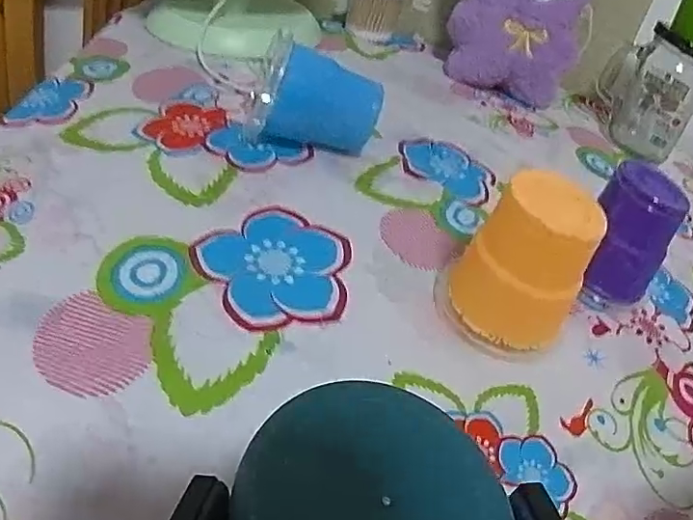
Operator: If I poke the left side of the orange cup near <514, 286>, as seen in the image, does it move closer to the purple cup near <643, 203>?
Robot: yes
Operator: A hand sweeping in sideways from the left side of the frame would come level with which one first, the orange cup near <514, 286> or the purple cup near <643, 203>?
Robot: the orange cup
